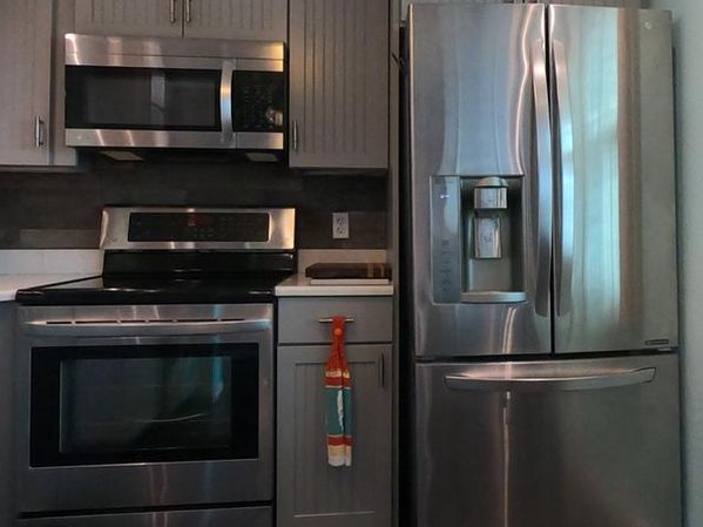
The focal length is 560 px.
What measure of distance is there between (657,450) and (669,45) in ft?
4.23

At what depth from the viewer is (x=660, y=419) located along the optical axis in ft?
5.54

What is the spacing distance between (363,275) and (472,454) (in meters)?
0.71

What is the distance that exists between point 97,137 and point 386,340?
1.29 meters

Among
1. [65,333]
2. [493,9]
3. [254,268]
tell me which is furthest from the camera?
[254,268]

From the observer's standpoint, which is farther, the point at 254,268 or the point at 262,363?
the point at 254,268

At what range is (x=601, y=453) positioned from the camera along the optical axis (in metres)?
1.67

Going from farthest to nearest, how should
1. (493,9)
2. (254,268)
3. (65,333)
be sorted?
(254,268) → (65,333) → (493,9)

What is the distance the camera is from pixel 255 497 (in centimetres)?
195

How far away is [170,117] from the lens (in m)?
2.15

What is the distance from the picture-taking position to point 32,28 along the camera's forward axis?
222 centimetres

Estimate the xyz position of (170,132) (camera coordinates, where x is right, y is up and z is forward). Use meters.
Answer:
(-0.66, 0.49, 2.14)

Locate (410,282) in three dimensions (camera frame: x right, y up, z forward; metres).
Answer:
(0.19, -0.06, 1.74)

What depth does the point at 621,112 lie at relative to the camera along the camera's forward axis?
1.61 metres

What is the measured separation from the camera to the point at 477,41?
1.60m

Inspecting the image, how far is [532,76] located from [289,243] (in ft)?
4.06

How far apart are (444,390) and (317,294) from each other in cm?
54

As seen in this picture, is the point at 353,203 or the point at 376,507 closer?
the point at 376,507

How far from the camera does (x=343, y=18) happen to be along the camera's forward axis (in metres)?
2.17

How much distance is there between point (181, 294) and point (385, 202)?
0.96 m

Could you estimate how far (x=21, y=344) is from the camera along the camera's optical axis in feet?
6.39

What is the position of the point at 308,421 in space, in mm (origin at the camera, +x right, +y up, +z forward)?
(-136, -536, 1975)
